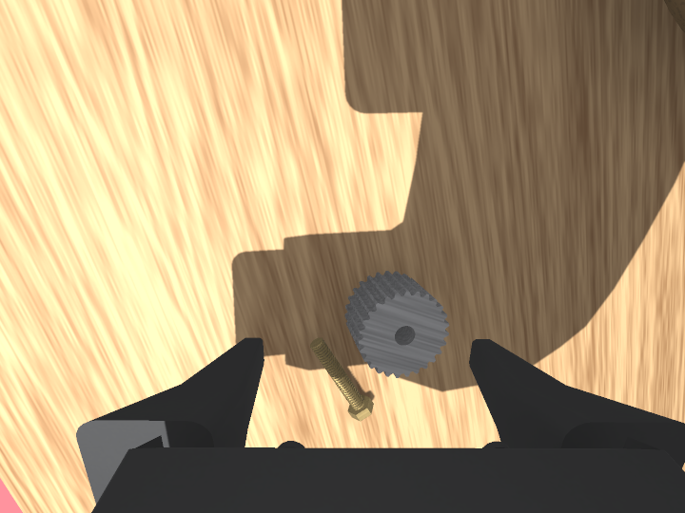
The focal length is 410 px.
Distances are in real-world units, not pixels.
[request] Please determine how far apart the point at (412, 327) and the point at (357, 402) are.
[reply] 4.5 cm.
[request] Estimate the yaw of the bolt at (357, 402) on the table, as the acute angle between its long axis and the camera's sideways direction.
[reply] 61°.
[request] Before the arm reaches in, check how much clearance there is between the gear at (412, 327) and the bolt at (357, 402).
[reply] 0.9 cm.
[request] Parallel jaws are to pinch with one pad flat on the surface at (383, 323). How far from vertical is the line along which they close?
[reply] 0°.
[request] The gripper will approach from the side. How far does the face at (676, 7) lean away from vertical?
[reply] 26°.
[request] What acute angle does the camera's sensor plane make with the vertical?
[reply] 70°.
